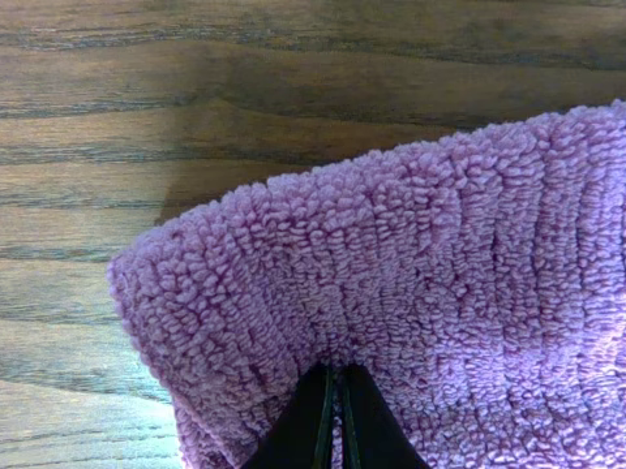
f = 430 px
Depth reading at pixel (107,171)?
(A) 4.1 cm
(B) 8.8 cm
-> (B)
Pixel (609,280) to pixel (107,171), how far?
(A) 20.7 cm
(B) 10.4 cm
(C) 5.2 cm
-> (B)
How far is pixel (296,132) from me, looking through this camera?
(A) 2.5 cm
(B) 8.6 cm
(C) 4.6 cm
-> (B)
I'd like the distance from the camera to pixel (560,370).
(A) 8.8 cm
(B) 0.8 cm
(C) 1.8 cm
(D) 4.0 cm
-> (A)
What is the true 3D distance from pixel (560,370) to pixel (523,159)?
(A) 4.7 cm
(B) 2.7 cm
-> (A)
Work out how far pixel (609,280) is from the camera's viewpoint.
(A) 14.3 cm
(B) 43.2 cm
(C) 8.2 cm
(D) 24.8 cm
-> (C)
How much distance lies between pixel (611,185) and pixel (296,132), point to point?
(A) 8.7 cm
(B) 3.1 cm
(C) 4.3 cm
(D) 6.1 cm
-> (D)
